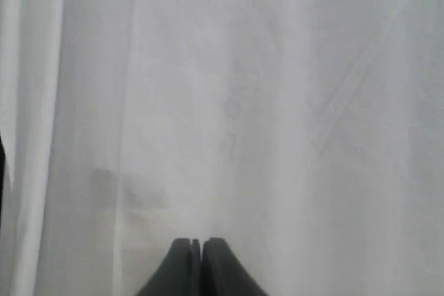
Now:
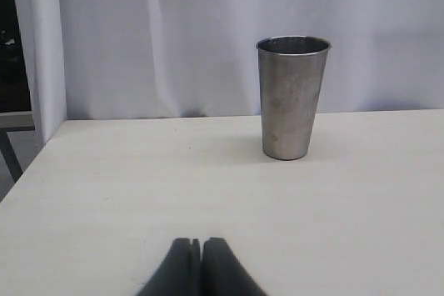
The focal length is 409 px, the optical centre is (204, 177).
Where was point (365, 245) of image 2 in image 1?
out of view
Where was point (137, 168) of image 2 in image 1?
out of view
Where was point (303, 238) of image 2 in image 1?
out of view
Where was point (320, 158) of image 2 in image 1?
out of view
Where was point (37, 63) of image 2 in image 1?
out of view
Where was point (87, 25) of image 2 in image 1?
[57, 287]
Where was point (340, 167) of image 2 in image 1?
out of view
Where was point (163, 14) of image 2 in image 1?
[125, 281]
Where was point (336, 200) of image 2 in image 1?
out of view
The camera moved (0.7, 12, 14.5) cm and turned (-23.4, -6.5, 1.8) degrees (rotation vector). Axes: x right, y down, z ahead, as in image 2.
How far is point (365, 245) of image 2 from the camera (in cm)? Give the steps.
Same point in image 1: out of view, so can't triangulate
Depth ≈ 40.0 cm
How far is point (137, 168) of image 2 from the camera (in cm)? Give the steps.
Same point in image 1: out of view, so can't triangulate
Depth ≈ 55.4 cm
